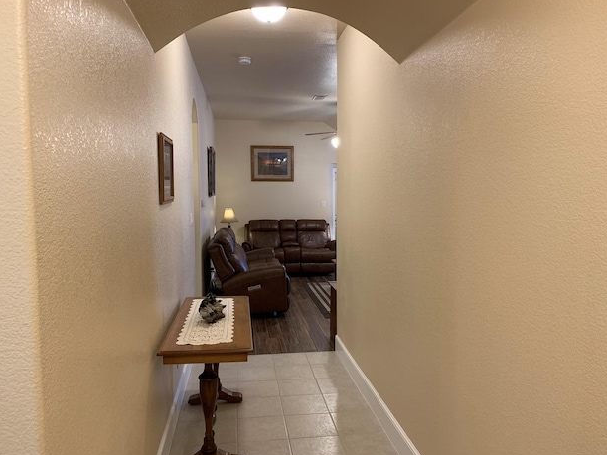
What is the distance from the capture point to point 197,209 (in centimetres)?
468

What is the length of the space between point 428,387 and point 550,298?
3.24 ft

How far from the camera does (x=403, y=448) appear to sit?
235 centimetres

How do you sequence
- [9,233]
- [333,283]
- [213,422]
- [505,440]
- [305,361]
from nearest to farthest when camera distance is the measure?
[9,233], [505,440], [213,422], [305,361], [333,283]

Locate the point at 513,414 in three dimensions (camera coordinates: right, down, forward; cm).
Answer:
(65, 58, 140)

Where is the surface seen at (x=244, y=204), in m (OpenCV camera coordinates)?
(-1.08, -0.43, 8.23)

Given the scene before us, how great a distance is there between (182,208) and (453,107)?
7.16ft

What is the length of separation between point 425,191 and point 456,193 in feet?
0.94

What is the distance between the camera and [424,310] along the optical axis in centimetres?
207

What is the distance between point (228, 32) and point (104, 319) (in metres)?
2.82

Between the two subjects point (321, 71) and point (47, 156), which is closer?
point (47, 156)

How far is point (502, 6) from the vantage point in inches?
56.0

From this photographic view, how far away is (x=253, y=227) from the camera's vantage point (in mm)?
7941

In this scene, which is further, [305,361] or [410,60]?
[305,361]

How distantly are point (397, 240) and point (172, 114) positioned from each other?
1580 millimetres

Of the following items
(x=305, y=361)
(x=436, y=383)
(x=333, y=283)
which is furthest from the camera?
(x=333, y=283)

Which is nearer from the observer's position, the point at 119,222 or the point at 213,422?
the point at 119,222

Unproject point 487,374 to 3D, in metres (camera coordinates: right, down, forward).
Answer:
(0.63, 0.50, 1.55)

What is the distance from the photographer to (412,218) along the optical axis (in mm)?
2183

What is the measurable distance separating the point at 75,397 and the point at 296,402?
219 cm

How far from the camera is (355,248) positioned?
331 centimetres

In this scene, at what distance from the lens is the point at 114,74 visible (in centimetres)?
147

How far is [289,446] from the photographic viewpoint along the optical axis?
8.33 ft
